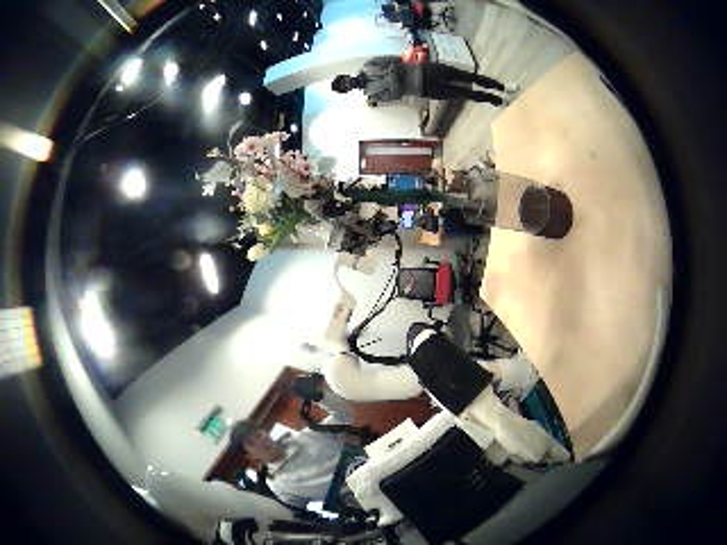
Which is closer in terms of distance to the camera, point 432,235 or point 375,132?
point 432,235

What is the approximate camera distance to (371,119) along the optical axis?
323.5 centimetres

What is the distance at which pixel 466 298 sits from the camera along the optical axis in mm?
2111

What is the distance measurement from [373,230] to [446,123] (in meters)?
3.947

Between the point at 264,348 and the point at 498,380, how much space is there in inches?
84.88

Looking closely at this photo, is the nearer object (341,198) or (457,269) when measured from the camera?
(341,198)

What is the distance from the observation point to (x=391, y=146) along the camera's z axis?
3.436 metres

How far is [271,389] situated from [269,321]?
1.040 m

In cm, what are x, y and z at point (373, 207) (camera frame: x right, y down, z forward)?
(3.1, -11.9, 32.2)

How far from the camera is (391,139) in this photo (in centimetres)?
333.2

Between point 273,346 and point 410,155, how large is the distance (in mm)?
4491

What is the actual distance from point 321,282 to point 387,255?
3.539 feet

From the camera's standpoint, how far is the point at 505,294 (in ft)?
1.548

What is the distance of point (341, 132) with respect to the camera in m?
3.470

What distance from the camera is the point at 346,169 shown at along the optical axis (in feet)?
12.270

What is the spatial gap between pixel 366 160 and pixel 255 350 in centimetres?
429.8

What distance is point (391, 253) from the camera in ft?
8.600

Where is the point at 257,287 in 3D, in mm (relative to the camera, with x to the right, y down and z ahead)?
(-1628, 301, 2535)

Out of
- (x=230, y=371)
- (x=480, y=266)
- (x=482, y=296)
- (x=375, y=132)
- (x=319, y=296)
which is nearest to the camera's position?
(x=482, y=296)

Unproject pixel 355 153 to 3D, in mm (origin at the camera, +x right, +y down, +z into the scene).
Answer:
(-60, -2738, 3583)

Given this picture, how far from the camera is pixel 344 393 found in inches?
15.62

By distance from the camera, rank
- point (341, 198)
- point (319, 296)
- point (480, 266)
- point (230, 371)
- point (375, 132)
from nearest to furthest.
point (341, 198)
point (230, 371)
point (480, 266)
point (319, 296)
point (375, 132)

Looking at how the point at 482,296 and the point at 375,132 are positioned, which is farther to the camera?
the point at 375,132
